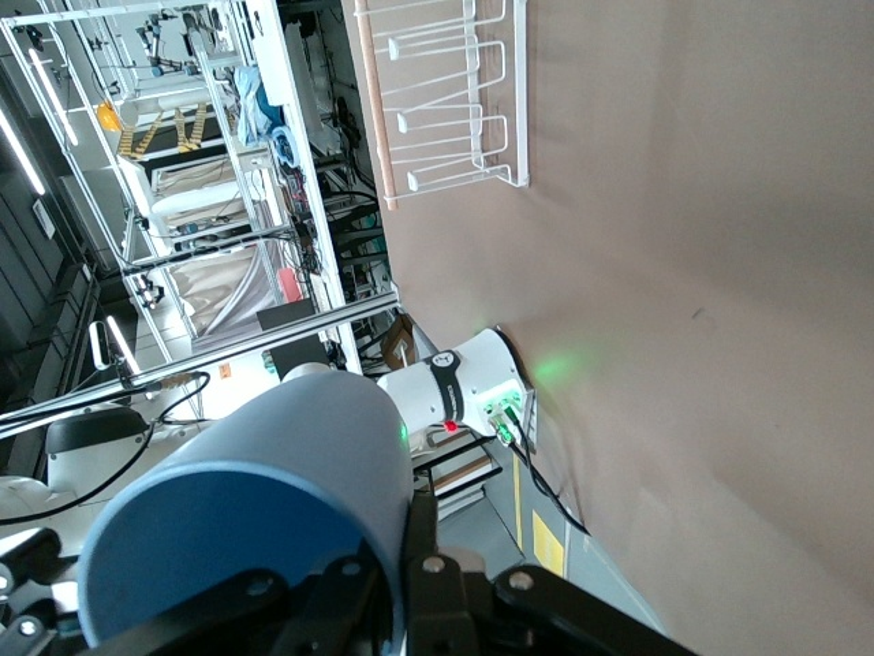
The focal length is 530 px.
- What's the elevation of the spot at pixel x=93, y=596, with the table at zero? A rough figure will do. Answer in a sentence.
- It's 44 cm up.
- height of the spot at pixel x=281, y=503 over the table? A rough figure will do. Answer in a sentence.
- Its height is 39 cm.
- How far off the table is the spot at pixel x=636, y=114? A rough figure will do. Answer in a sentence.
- It's 0 cm up.
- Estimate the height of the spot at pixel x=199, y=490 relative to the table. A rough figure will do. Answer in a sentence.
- Its height is 41 cm.
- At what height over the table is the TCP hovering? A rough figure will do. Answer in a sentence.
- I'd estimate 36 cm.
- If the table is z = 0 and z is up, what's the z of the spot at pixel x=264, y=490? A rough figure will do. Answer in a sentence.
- It's 40 cm up.
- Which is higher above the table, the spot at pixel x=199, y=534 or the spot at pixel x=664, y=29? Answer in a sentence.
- It's the spot at pixel x=199, y=534.
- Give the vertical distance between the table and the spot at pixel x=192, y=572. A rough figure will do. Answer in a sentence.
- Its height is 42 cm.
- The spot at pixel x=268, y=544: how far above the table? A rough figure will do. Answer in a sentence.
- Its height is 40 cm.
